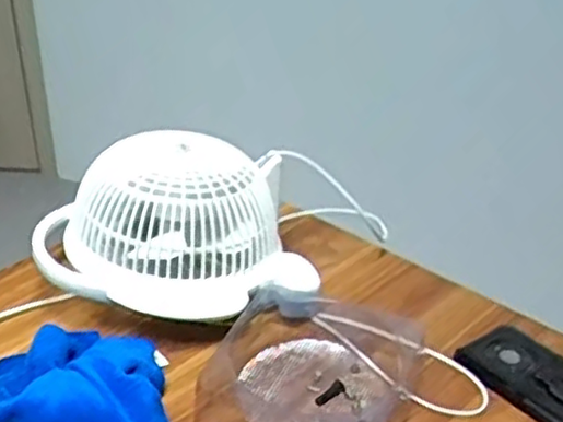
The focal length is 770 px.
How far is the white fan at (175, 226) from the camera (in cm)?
77.9
